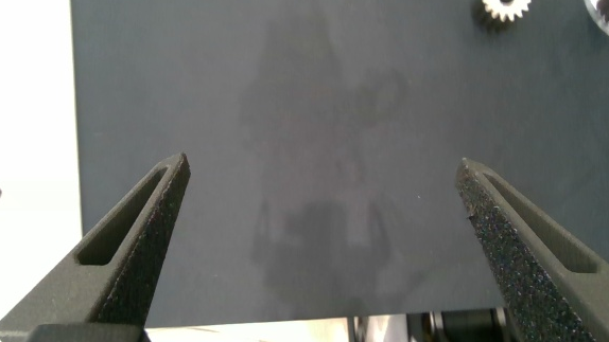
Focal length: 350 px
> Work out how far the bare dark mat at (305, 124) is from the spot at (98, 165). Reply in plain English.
Approximately 0.222 m.
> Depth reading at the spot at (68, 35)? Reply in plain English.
Maybe 0.364 m.
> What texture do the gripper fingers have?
They have a rough, speckled, grainy texture.
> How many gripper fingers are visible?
Two gripper fingers are visible.
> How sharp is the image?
Somewhat soft and grainy.
